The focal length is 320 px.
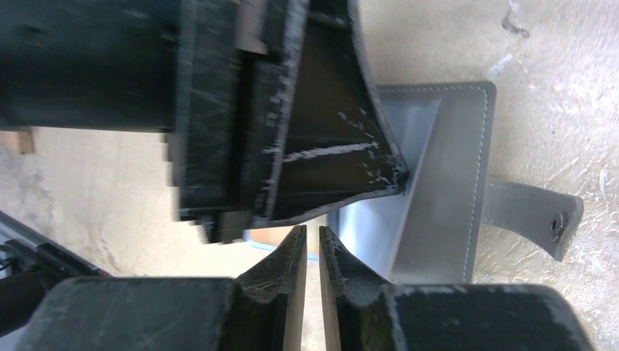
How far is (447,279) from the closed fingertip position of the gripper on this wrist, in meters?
0.074

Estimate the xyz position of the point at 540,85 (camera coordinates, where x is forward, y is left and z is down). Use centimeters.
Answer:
(13.6, -9.8, -4.1)

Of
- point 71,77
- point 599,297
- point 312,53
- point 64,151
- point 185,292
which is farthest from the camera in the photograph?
point 64,151

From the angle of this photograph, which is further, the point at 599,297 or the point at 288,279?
the point at 599,297

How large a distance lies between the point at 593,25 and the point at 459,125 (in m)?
0.061

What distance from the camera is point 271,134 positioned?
8.3 centimetres

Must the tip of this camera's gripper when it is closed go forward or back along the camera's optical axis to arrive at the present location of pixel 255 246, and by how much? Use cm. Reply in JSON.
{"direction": "forward", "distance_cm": 8.6}

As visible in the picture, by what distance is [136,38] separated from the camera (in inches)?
2.53

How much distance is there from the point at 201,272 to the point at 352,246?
156 millimetres

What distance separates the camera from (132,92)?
0.070m

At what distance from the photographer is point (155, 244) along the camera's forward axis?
29.2cm

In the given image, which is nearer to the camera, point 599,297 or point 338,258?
point 338,258

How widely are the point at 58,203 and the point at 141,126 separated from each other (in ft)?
1.252

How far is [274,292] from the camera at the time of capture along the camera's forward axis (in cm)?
6.9

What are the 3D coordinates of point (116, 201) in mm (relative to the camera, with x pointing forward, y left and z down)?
(307, 194, 21)

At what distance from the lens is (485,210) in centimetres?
15.6

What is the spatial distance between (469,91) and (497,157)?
0.112 ft

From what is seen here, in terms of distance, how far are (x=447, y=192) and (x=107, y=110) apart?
0.465 feet

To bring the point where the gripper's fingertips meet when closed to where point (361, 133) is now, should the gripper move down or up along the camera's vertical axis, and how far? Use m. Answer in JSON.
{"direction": "up", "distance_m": 0.044}

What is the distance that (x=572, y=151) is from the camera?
13.6cm

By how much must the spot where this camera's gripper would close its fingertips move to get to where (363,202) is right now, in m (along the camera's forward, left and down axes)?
(0.025, -0.028, -0.014)

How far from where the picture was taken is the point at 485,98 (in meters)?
0.142

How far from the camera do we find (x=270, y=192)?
0.299 ft

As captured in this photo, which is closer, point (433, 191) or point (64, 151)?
point (433, 191)

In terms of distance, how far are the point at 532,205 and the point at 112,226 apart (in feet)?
1.167

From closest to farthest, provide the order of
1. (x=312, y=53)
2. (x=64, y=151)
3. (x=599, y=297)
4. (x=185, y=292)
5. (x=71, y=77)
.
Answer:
(x=185, y=292)
(x=71, y=77)
(x=312, y=53)
(x=599, y=297)
(x=64, y=151)

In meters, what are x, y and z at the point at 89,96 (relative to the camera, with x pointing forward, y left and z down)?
(0.069, 0.050, -0.018)
